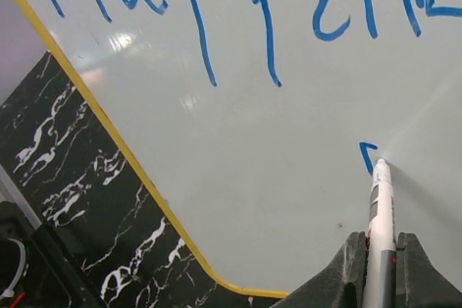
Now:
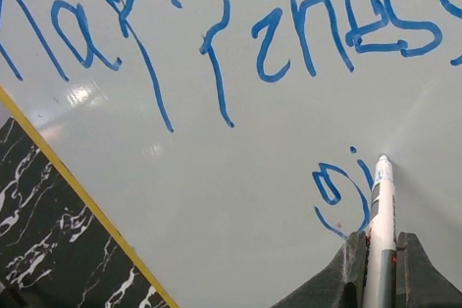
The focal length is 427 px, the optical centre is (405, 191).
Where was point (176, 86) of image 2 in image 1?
[223, 37]
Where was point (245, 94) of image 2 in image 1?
[297, 52]
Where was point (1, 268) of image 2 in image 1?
[38, 204]
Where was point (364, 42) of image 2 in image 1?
[436, 4]
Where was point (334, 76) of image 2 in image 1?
[398, 39]
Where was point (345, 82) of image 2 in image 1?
[408, 48]
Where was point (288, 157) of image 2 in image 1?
[336, 124]
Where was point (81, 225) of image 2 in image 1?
[114, 169]
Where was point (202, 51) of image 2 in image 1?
[254, 0]
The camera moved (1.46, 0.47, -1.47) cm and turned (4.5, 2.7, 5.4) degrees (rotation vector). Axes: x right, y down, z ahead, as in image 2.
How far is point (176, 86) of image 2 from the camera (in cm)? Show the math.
Match in image 1: (223, 37)
Lens distortion: small
Without the rotation = (223, 37) rotated by (-4.5, -2.7, -5.4) degrees = (191, 89)
Parallax in x = 191 - 176 = 15 px
Pixels from centre = 191 - 405 = -214 px
Depth = (focal length × move right - pixels from centre × move ahead) / parallax = (427 × 1.46 - (-214) × (-1.47)) / 15 = (623.42 - 314.58) / 15 = 308.84 / 15 = 20.6 cm
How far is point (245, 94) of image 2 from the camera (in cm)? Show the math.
Match in image 1: (297, 52)
Lens distortion: small
Without the rotation = (297, 52) rotated by (-4.5, -2.7, -5.4) degrees = (267, 98)
Parallax in x = 267 - 245 = 22 px
Pixels from centre = 267 - 405 = -138 px
Depth = (focal length × move right - pixels from centre × move ahead) / parallax = (427 × 1.46 - (-138) × (-1.47)) / 22 = (623.42 - 202.86) / 22 = 420.56 / 22 = 19.1 cm
